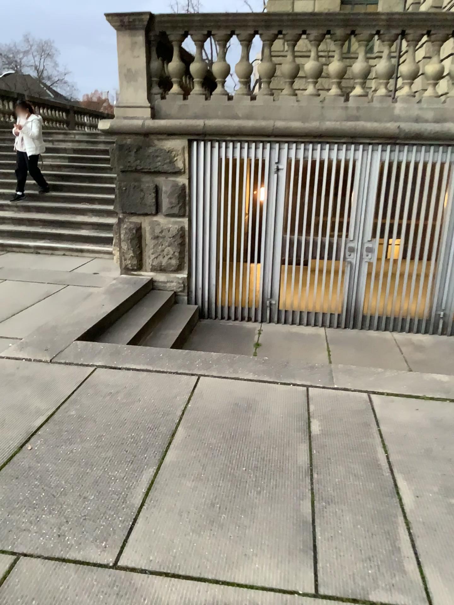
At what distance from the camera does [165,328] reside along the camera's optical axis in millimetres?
4852

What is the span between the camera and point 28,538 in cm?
196

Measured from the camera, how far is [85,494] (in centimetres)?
223

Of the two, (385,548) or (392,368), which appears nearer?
(385,548)

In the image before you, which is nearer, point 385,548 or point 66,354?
point 385,548

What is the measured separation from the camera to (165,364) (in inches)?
144

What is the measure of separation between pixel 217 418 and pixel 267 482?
0.64m

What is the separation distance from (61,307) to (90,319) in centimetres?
43

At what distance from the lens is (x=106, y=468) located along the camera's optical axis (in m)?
2.43

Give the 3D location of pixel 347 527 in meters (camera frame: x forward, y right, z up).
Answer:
(2.11, 0.51, -0.97)

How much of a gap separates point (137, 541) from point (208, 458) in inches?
25.3

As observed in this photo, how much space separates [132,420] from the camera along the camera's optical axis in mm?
2873

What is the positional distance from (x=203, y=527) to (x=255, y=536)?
0.71 ft

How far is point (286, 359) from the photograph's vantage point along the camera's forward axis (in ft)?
12.6

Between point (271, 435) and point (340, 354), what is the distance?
1.44 m

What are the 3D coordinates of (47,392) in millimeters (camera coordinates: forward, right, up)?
(3164, -1126, -608)

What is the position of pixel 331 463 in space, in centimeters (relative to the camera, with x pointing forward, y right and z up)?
(255, 53, -85)

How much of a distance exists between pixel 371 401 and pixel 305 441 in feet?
2.25

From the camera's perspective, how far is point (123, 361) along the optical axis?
367 cm

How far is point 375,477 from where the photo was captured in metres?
2.44
